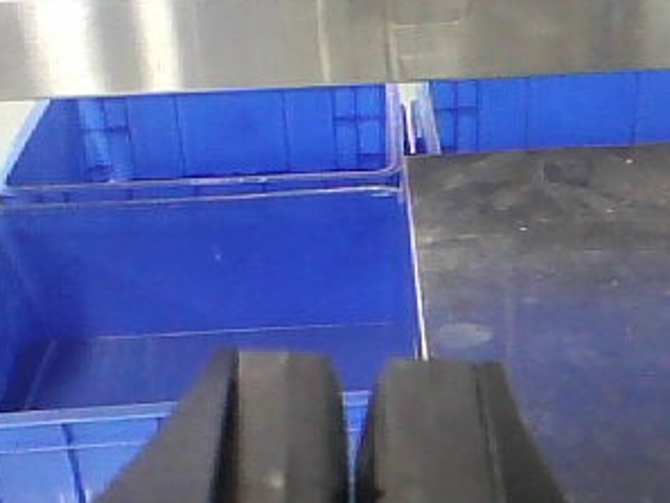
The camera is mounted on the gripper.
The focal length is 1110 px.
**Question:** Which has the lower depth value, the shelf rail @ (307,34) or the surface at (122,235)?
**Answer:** The shelf rail @ (307,34), it seems.

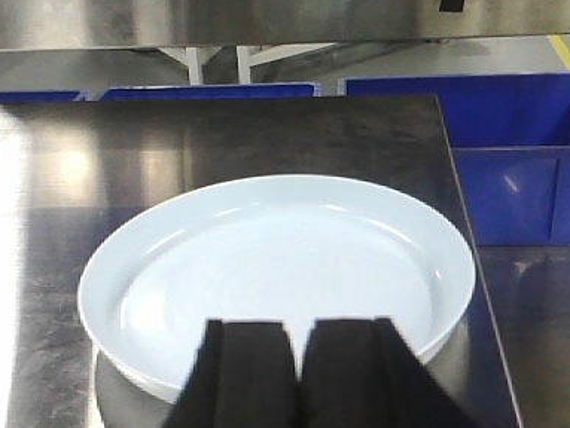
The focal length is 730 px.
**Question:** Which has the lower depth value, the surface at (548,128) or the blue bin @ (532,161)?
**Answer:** The blue bin @ (532,161), it seems.

